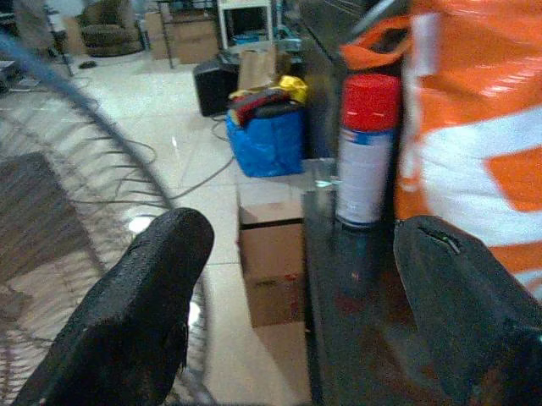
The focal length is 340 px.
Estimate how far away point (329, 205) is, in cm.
56.1
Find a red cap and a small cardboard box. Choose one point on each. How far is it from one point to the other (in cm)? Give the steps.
Red cap: at (371, 96), depth ≈ 35.9 cm
Small cardboard box: at (272, 227), depth ≈ 91.7 cm
Gap in the image plane ≈ 20.6 cm
Depth gap = 91.7 − 35.9 = 55.8 cm
Total distance = √(gap in the image plane² + depth gap²) = √(20.6² + 55.8²) = 59.5 cm
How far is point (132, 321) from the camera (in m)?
0.06
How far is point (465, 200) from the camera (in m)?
0.31
